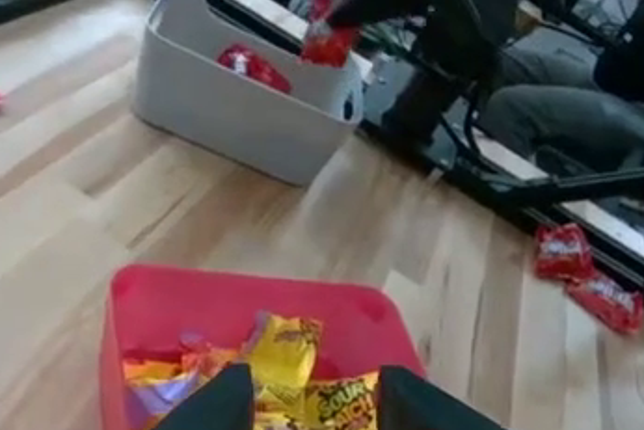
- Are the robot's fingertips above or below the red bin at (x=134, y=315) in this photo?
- below
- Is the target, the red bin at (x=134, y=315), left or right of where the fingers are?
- left
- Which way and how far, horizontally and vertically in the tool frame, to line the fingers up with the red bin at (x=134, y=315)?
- left by 3.4 inches; down by 2.9 inches
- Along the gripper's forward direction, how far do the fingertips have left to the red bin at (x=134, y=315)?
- 8.7 inches
